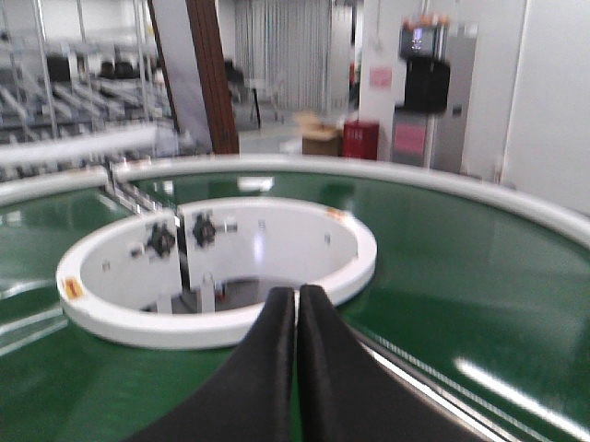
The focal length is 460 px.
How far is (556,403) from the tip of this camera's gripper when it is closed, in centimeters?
61.8

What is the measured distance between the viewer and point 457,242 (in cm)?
108.3

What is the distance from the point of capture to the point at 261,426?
60 millimetres

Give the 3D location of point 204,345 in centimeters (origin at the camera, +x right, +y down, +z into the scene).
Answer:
(-13.6, 20.7, 68.5)

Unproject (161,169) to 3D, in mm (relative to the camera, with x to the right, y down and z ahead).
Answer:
(-483, -136, 1660)

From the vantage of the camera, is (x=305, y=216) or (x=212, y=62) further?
(x=212, y=62)

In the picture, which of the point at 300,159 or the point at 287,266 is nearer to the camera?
the point at 287,266

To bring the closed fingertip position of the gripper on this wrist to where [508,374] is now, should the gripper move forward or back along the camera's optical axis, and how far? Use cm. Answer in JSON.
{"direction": "forward", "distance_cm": 52.4}

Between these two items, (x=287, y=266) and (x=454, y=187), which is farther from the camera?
(x=454, y=187)

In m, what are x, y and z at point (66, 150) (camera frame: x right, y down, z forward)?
(-0.957, -0.239, 1.934)

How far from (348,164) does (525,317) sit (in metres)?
1.021

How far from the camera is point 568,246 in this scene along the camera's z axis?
106.0cm

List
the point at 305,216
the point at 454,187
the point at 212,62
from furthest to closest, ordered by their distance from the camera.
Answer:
the point at 212,62
the point at 454,187
the point at 305,216

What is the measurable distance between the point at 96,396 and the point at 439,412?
1.430ft

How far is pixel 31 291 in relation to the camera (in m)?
0.855

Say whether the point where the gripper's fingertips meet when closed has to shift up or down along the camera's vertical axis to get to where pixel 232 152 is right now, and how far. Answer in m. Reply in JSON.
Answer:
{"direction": "up", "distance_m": 0.299}

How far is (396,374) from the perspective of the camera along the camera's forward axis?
0.648 meters

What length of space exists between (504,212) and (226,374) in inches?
52.68

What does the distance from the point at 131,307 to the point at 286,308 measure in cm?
102.1

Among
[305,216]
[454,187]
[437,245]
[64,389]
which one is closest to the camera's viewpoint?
[64,389]

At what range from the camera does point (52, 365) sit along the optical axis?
0.657 m

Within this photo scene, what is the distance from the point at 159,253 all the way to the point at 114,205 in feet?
0.959

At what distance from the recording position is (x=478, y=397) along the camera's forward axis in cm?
60.5

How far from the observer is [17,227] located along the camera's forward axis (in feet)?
3.811

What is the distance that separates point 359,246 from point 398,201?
471mm

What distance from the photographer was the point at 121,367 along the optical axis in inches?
25.58

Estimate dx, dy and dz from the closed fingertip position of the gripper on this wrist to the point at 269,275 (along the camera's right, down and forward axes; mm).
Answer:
(-70, 159, 1139)
